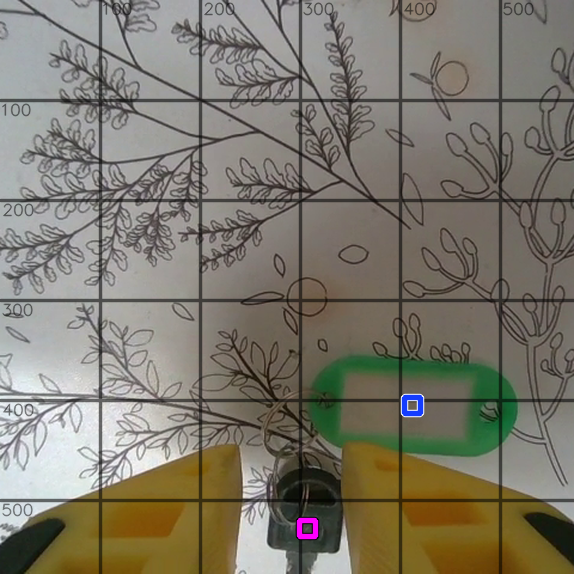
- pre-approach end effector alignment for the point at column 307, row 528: Right: 0.1 inches, down: 1.1 inches
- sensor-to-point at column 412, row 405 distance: 4.3 inches
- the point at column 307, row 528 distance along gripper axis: 0.3 inches
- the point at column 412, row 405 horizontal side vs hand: Right
